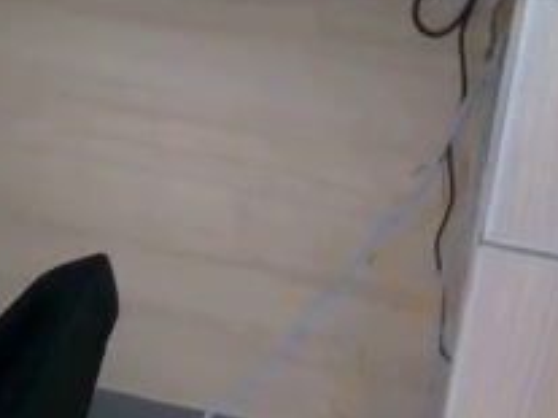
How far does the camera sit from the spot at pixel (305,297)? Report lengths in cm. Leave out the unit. 115.9
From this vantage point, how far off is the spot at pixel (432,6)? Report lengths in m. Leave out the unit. 0.891
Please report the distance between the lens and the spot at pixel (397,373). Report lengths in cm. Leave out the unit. 118.5
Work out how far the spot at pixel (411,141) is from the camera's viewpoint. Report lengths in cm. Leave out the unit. 97.8
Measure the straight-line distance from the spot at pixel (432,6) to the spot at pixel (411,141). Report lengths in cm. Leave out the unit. 15.2
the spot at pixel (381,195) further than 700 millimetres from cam Yes
